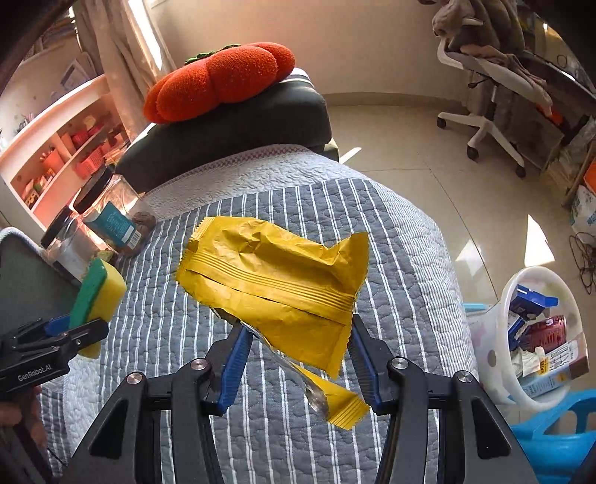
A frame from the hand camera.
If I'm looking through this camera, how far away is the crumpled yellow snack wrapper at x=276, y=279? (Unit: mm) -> 103 mm
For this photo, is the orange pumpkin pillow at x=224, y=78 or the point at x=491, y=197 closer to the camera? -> the orange pumpkin pillow at x=224, y=78
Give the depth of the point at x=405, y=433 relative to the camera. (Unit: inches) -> 1.7 in
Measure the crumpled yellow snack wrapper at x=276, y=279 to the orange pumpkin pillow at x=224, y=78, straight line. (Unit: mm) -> 435 mm
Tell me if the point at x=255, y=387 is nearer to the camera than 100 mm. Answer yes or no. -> no
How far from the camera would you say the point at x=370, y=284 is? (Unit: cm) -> 27.0 cm
